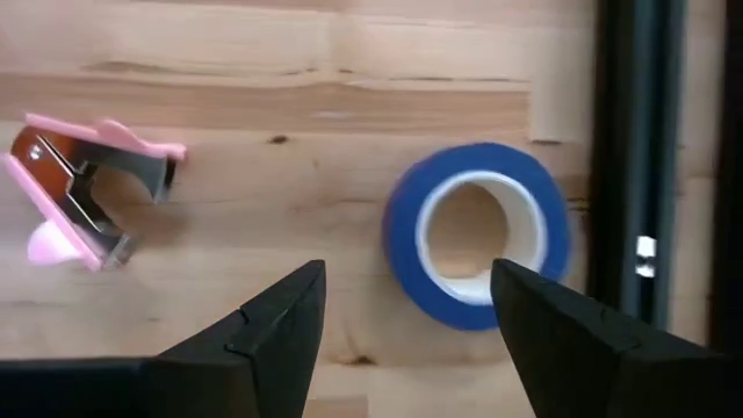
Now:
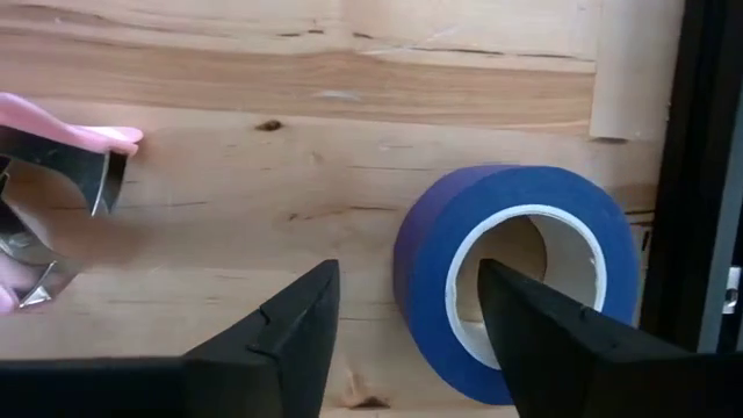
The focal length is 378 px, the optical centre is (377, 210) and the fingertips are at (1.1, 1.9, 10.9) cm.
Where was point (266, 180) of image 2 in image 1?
[277, 181]
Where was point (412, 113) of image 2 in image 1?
[387, 127]
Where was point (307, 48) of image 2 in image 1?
[305, 82]
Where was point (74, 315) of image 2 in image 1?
[136, 284]
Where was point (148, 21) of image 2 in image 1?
[192, 68]
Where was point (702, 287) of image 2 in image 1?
[620, 252]
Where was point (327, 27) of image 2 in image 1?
[320, 66]
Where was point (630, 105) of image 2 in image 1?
[561, 114]
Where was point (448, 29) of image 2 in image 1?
[412, 63]
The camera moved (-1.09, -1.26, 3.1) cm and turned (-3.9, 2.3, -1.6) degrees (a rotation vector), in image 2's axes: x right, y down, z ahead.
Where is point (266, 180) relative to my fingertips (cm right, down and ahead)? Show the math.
Match in image 1: (277, 181)
Lens distortion: small
With the camera's turn undone = (277, 181) rotated by (3.9, -2.3, 1.6) degrees = (261, 151)
Disparity in y = 151 - 180 = -29 px
Pixels from centre = 151 - 210 = -59 px
Depth = (focal length × move down - pixels from centre × move ahead) / disparity = (378 × (-1.26) - (-59) × 3.1) / (-29) = (-476.28 - (-182.9)) / (-29) = -293.38 / (-29) = 10.1 cm
Right of the camera = (x - centre x) × depth / focal length = (266 - 377) × 10.1 / 378 = -3.0 cm
Down from the camera = (y - centre y) × depth / focal length = (180 - 210) × 10.1 / 378 = -0.8 cm
From the fingertips = (right, down, depth) - fingertips = (-3.0, -0.8, 10.1) - (1.1, 1.9, 10.9) = (-4.1, -2.7, -0.8) cm
Between the fingers? no
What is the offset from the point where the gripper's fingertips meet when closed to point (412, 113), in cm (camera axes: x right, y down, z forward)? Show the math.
Match in image 1: (387, 127)
Lens distortion: small
With the camera's turn undone = (387, 127) rotated by (3.9, -2.3, 1.6) degrees = (375, 100)
Disparity in x = 375 - 412 = -37 px
Pixels from centre = 375 - 377 = -2 px
Depth = (focal length × move right - pixels from centre × move ahead) / disparity = (378 × (-1.09) - (-2) × 3.1) / (-37) = (-412.02 - (-6.2)) / (-37) = -405.82 / (-37) = 11.0 cm
Right of the camera = (x - centre x) × depth / focal length = (412 - 377) × 11.0 / 378 = 1.0 cm
Down from the camera = (y - centre y) × depth / focal length = (113 - 210) × 11.0 / 378 = -2.8 cm
From the fingertips = (right, down, depth) - fingertips = (1.0, -2.8, 11.0) - (1.1, 1.9, 10.9) = (-0.1, -4.7, 0.1) cm
Between the fingers? no
